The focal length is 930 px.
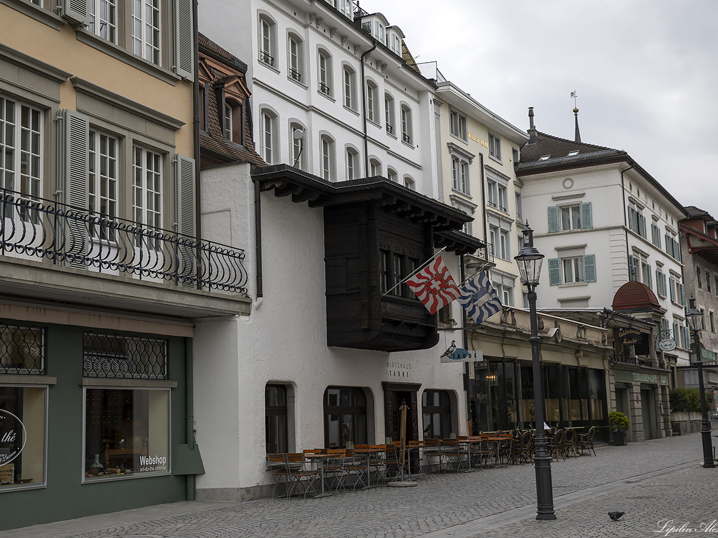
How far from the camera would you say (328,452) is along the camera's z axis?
19416mm

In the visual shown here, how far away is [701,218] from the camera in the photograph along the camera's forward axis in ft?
217

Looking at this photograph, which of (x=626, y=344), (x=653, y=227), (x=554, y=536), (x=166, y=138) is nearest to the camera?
(x=554, y=536)

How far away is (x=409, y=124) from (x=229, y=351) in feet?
59.7

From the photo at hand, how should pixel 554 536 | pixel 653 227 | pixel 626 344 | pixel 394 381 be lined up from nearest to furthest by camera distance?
pixel 554 536, pixel 394 381, pixel 626 344, pixel 653 227

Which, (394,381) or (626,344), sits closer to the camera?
(394,381)

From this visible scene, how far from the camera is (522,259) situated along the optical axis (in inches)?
607

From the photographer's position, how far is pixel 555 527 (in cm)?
1313

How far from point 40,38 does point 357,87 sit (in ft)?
53.0

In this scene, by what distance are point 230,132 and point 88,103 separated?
6094mm

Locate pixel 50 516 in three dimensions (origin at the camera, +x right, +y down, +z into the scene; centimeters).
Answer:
(-487, 391, 1468)

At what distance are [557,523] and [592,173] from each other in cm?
3986

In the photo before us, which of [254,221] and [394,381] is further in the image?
[394,381]

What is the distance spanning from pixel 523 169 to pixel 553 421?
17.2m

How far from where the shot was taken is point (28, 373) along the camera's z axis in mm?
14623

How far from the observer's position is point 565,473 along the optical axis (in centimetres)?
2342

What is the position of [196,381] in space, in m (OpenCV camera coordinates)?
(-3.19, 2.22, 18.31)

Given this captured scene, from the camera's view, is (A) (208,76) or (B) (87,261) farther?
(A) (208,76)

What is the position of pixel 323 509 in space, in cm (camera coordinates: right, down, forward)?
(-61, 417, 1613)

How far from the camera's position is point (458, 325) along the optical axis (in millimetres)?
27972

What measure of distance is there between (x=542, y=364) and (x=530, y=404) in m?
2.28

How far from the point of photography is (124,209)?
16.5 m

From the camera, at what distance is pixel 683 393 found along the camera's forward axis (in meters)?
52.3
